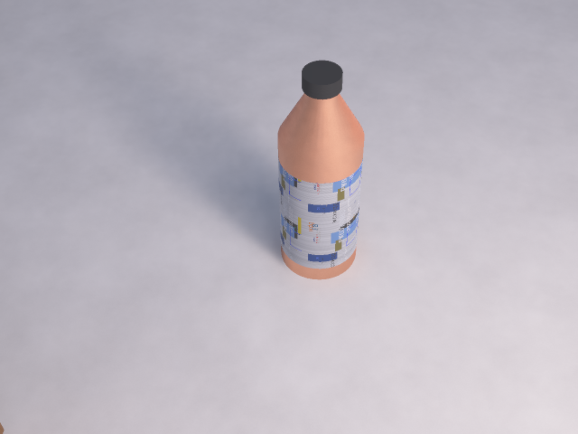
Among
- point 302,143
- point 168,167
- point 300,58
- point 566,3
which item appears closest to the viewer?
point 302,143

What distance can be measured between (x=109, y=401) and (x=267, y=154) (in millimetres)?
306

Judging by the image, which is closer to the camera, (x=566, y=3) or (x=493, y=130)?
(x=493, y=130)

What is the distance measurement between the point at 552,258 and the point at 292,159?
26.7 cm

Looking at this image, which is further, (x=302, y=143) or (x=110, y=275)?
(x=110, y=275)

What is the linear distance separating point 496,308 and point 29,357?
0.39 meters

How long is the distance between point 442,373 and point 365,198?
0.20m

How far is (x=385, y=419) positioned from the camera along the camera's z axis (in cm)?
60.4

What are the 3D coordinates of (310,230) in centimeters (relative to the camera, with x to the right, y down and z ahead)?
(1.7, 1.1, 65.3)

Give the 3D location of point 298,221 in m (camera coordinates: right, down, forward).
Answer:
(0.008, 0.003, 0.651)

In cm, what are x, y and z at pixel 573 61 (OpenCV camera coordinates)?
(32.5, -17.7, 91.1)

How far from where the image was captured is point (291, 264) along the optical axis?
69.9 centimetres

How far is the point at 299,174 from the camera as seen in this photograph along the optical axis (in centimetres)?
61.2

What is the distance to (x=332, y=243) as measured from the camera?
666mm

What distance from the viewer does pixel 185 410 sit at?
2.006ft

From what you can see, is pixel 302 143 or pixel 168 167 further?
pixel 168 167

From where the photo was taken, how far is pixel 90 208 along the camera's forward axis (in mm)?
761

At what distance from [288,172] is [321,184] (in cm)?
2.8

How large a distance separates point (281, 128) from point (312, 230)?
0.292 ft

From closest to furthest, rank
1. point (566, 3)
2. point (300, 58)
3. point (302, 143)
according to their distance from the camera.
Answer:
point (302, 143) → point (300, 58) → point (566, 3)

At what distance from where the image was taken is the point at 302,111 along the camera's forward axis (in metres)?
0.59

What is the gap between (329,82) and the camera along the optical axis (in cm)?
57.0

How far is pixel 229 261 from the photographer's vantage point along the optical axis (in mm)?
713
